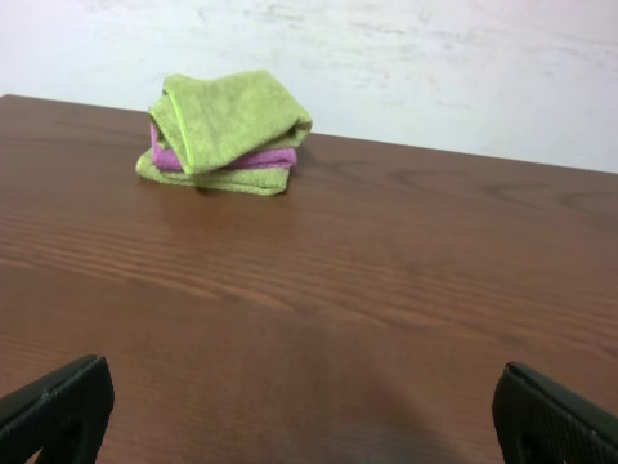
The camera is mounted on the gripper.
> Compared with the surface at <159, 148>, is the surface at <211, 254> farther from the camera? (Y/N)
N
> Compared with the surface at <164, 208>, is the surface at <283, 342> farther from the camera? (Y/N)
N
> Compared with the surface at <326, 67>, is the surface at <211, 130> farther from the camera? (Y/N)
N
